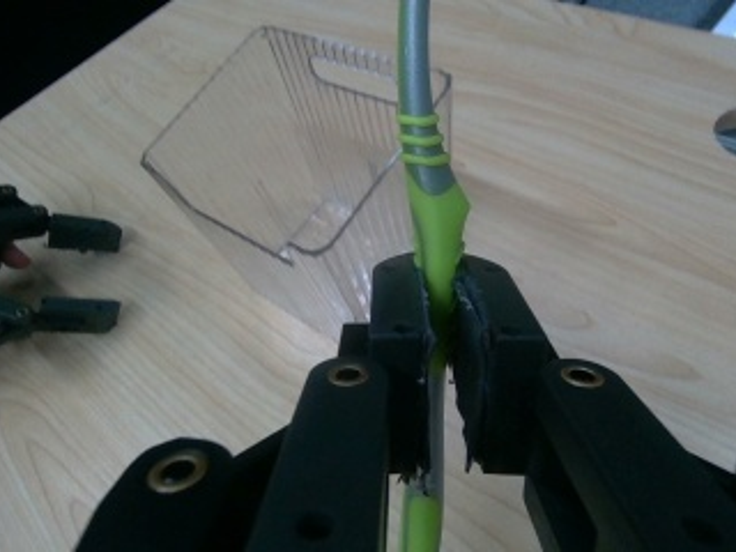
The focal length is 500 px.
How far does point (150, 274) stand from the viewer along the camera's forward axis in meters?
0.326

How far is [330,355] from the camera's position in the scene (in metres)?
0.265

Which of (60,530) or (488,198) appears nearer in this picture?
(60,530)

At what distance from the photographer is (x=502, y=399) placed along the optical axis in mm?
78

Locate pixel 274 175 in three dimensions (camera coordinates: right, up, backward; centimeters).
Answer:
(-5.3, 5.7, -28.9)

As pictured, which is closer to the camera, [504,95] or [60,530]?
[60,530]

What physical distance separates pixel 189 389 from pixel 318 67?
0.179 meters

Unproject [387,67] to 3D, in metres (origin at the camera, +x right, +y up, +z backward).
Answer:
(0.008, 0.088, -0.211)

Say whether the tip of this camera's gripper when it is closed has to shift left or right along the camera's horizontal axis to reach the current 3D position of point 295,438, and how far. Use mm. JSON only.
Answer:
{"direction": "left", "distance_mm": 22}

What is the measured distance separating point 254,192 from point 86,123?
0.843ft

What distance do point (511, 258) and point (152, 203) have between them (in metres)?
0.254

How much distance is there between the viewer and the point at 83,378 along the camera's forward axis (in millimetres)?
292

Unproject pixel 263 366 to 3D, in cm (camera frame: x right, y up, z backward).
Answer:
(-5.6, -4.9, -27.1)

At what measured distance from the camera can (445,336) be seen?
0.318 ft

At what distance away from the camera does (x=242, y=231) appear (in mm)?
282

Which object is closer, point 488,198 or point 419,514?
point 419,514

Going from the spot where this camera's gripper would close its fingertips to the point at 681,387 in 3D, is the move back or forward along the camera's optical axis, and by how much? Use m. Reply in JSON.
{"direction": "forward", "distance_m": 0.106}

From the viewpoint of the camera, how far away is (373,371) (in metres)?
0.073

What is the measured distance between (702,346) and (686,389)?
2.4 centimetres

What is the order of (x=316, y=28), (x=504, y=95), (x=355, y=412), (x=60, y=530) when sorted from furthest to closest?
(x=316, y=28) > (x=504, y=95) > (x=60, y=530) > (x=355, y=412)

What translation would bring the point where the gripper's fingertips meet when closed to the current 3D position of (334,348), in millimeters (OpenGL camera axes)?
(-30, -32, -155)

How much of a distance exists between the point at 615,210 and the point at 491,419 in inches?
9.44

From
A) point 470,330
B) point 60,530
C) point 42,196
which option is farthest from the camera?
point 42,196

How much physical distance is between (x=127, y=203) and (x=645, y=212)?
344mm

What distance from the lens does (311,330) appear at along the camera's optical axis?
0.277m

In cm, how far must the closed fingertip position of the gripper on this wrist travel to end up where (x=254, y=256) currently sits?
12.9

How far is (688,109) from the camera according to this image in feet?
1.005
